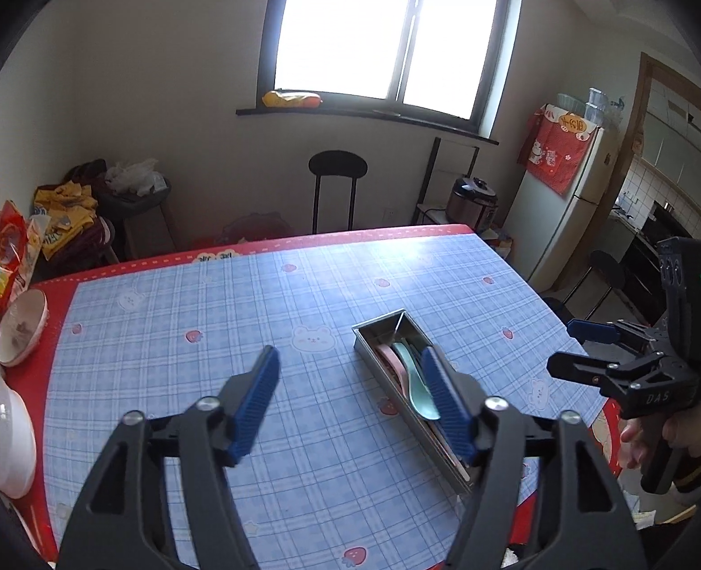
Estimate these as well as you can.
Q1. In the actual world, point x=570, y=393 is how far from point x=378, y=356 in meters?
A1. approx 0.40 m

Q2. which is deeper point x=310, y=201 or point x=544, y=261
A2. It would be point x=544, y=261.

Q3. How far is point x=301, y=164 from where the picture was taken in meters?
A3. Point x=301, y=164 sits about 1.16 m away.

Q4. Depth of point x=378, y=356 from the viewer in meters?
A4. Close to 0.40 m.

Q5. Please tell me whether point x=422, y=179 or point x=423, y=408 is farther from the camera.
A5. Farther: point x=422, y=179

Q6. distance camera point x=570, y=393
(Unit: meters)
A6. It's 0.37 m away.

